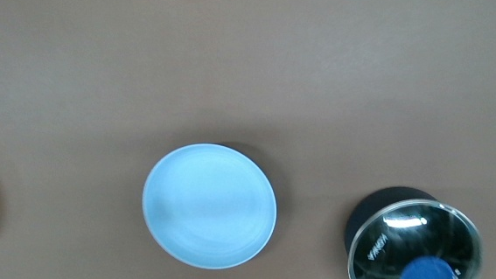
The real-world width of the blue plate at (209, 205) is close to 19.8 centimeters.
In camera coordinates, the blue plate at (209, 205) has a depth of 51.9 centimeters.
